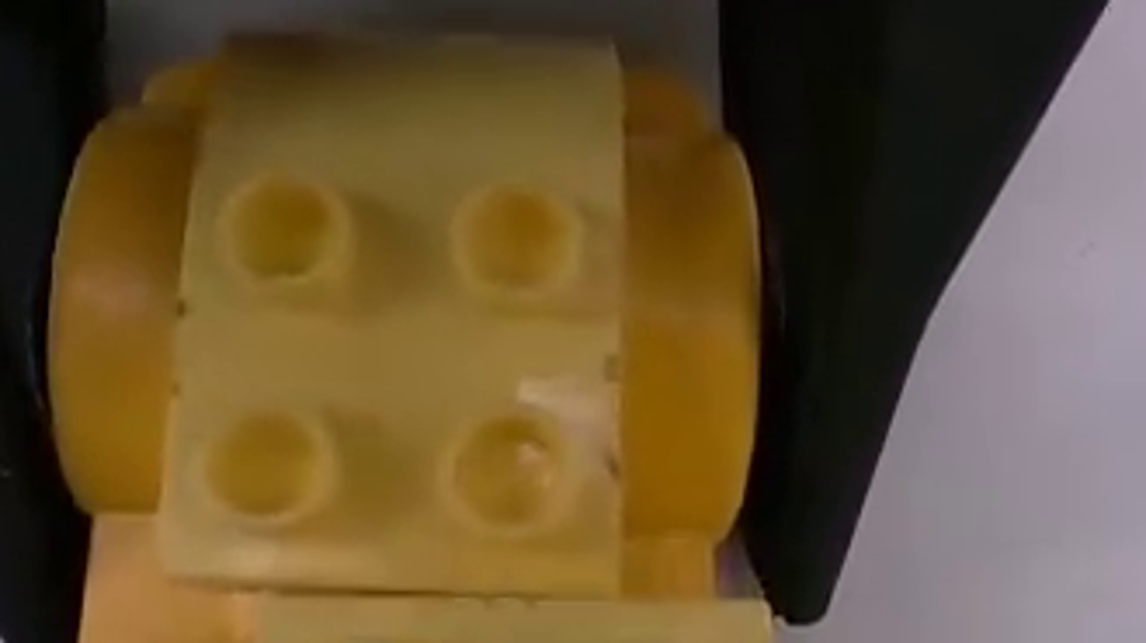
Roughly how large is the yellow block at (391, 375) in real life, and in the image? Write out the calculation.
Real size ≈ 3.9 cm
Edge pixels: (389, 588), (396, 42)
Size in pixels = sqrt((396 - 389)^2 + (588 - 42)^2) = 546 px
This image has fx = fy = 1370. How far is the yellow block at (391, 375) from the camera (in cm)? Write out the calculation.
Distance from the camera = focal length * real size / size in pixels = 1370 * 3.9 / 546 = 9.8 cm
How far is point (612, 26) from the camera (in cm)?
14.6
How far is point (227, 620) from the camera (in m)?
0.10
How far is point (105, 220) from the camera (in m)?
0.10
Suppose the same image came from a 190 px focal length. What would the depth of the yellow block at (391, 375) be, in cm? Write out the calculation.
Distance from the camera = focal length * real size / size in pixels = 190 * 3.9 / 546 = 1.4 cm
